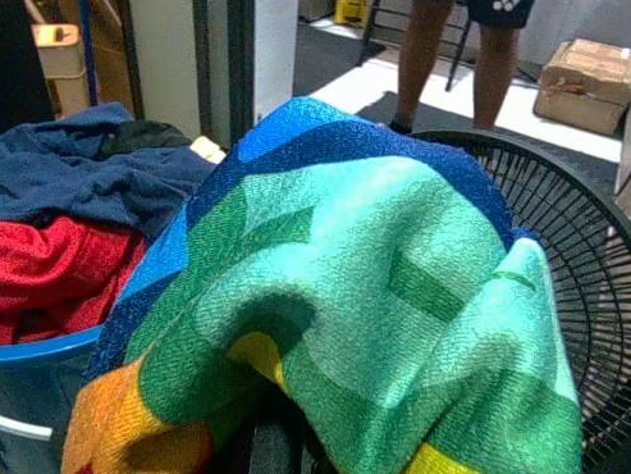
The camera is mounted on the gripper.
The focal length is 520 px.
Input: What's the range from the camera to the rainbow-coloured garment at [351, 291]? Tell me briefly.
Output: Maybe 6.3 centimetres.
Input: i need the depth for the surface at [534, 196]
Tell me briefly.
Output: It's roughly 37.0 centimetres from the lens.
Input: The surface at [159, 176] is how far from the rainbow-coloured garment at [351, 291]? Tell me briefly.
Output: approx 43.7 centimetres
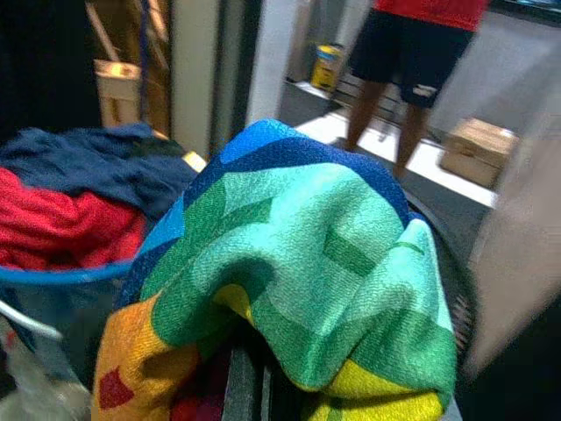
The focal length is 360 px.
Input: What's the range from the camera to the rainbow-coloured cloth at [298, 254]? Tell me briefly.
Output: Maybe 6.2 centimetres.
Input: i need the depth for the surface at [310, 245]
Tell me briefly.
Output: It's roughly 6.3 centimetres from the lens.
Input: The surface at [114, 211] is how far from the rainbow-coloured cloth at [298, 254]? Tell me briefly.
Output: approx 43.1 centimetres
